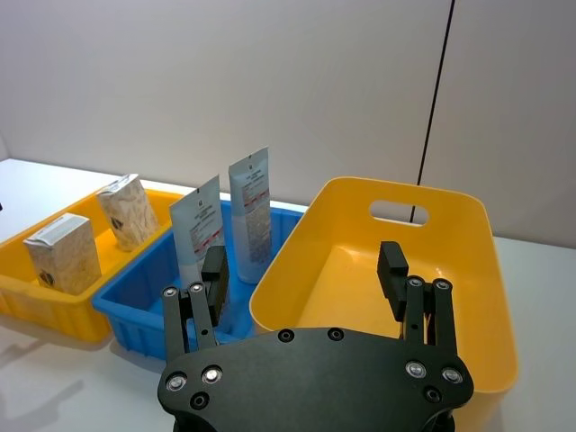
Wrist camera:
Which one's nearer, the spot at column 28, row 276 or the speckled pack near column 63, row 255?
speckled pack near column 63, row 255
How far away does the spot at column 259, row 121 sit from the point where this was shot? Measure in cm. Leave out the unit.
63.4
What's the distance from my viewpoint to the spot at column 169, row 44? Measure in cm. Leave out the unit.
61.3
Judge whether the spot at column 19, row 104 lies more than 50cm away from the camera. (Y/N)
Y.
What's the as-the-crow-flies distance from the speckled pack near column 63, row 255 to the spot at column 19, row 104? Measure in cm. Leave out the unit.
60.8
